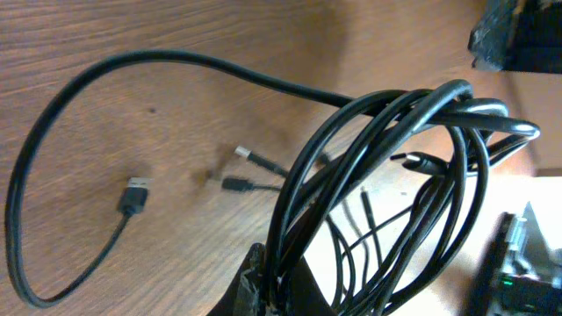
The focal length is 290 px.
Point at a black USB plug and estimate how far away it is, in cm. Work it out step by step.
Location: (135, 193)
Opposite edges: (127, 214), (141, 177)
Size in the image = sqrt((141 - 127)**2 + (214 - 177)**2) = 40 px
Real size ~ 2.5 cm
Depth = focal length * real size / size in the image = 290 * 2.5 / 40 = 18.1 cm
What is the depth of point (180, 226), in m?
0.202
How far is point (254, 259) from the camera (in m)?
0.079
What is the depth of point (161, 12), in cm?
21.5
